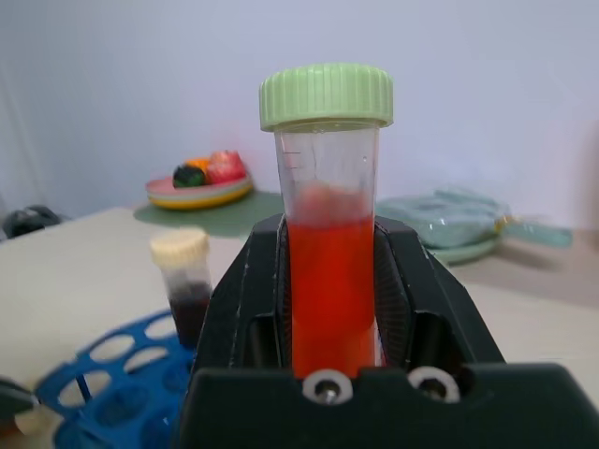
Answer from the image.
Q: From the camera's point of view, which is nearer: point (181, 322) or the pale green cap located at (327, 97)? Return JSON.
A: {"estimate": "pale green cap located at (327, 97)"}
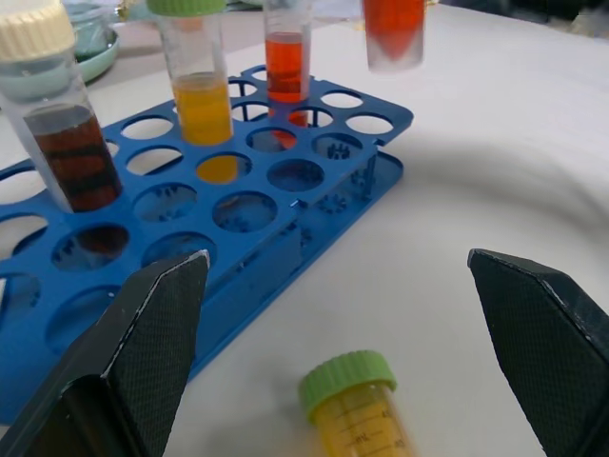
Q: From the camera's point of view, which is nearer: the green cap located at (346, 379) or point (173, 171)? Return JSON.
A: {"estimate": "green cap located at (346, 379)"}
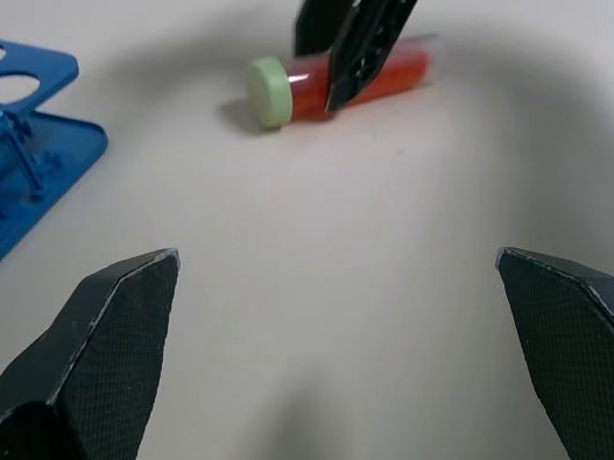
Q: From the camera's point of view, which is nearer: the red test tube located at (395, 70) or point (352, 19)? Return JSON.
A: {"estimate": "point (352, 19)"}
